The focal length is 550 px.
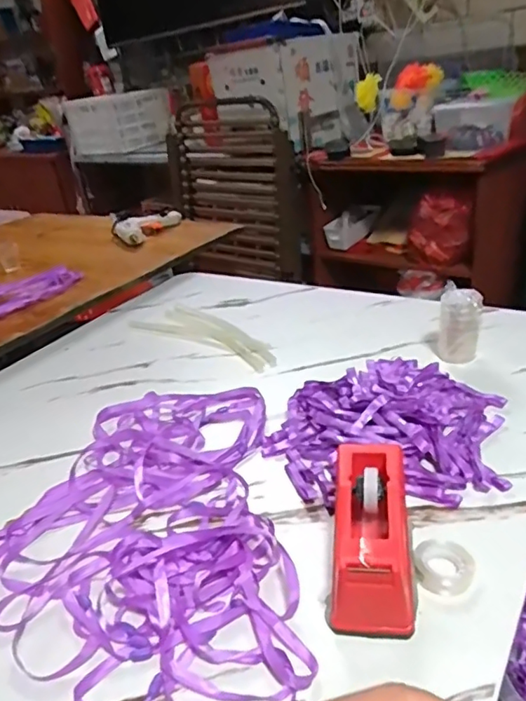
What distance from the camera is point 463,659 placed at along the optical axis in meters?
0.40

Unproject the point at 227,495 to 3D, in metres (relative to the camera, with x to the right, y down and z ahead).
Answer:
(-0.036, 0.149, 0.561)

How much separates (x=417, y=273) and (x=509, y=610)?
1.52 metres

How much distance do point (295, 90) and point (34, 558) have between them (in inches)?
68.98

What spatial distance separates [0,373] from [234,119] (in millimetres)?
1516

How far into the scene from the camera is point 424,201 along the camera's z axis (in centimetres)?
179.3

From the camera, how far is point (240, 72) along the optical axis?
1.93 m

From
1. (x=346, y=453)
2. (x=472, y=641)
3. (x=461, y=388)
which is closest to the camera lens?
(x=472, y=641)

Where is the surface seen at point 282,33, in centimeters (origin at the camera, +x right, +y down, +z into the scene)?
(6.7, -110.7, 190.8)

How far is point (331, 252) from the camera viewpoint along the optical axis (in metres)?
2.03

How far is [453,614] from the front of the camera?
421 millimetres

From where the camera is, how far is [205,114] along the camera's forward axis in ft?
8.28

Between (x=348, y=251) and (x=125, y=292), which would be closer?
(x=125, y=292)

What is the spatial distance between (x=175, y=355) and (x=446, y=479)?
1.557 feet

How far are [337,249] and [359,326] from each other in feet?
3.96

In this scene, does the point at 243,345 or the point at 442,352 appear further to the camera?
the point at 243,345

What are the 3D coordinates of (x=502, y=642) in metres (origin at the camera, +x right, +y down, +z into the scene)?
(0.175, 0.214, 0.400)

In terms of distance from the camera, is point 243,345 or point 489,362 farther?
point 243,345

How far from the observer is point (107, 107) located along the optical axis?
8.475 feet

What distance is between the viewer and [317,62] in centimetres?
196.5

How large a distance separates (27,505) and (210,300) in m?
0.55

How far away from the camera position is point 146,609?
0.44 meters

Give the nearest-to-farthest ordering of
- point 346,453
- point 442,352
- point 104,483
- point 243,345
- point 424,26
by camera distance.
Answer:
point 346,453 < point 104,483 < point 442,352 < point 243,345 < point 424,26
